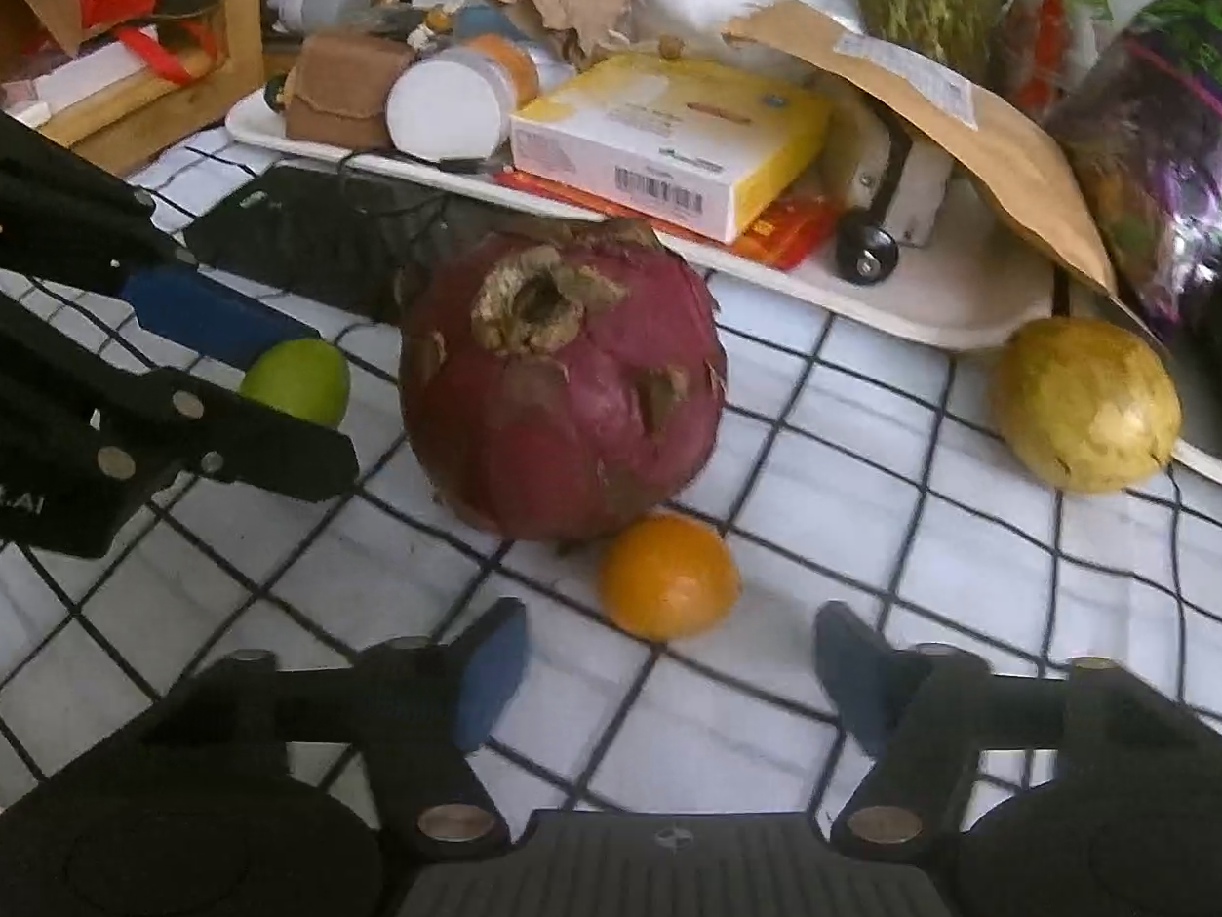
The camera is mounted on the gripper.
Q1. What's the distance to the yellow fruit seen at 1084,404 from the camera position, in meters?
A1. Around 0.18 m

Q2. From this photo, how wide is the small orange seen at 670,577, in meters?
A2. Around 0.03 m

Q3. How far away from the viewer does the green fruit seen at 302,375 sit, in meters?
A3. Around 0.16 m

